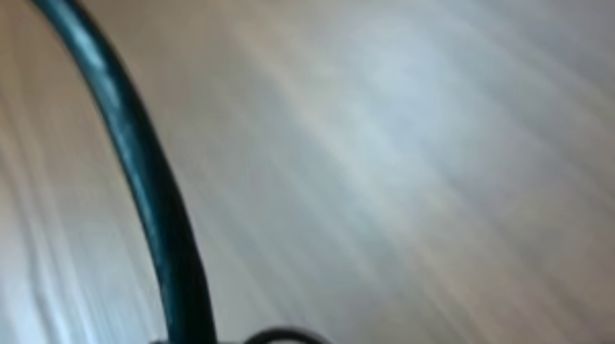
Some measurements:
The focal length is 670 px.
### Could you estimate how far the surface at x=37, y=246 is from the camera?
The camera is 507 millimetres from the surface at x=37, y=246.

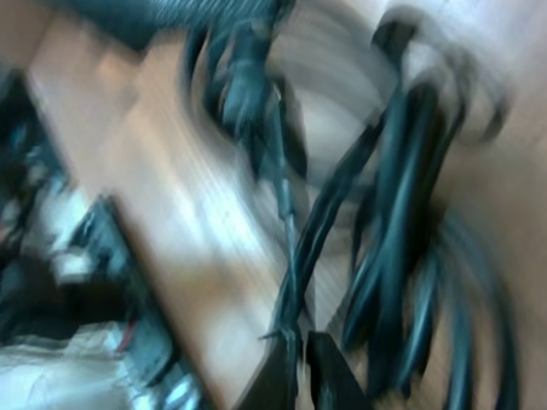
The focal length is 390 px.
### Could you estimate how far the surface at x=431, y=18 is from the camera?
The camera is 294 millimetres from the surface at x=431, y=18.

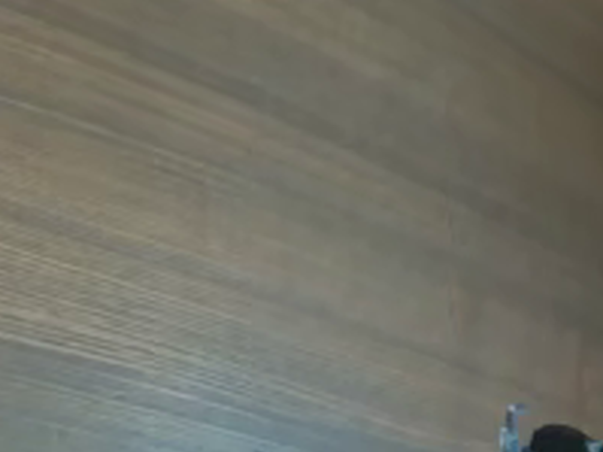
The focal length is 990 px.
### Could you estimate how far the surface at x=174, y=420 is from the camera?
The camera is 477 millimetres from the surface at x=174, y=420.

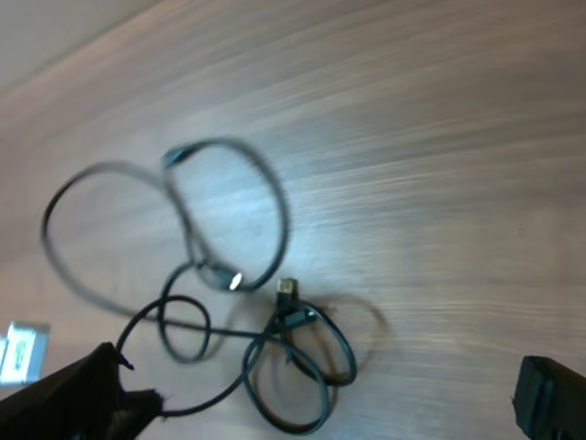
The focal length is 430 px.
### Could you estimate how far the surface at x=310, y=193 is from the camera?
The camera is 378 millimetres from the surface at x=310, y=193.

